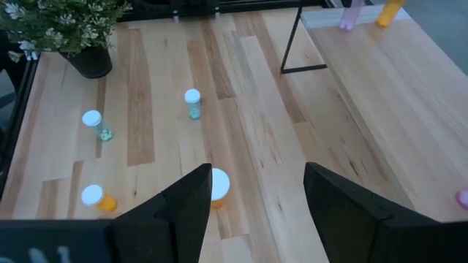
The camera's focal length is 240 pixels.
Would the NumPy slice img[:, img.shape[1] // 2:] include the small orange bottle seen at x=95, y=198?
no
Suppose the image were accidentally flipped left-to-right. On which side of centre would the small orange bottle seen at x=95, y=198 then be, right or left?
right
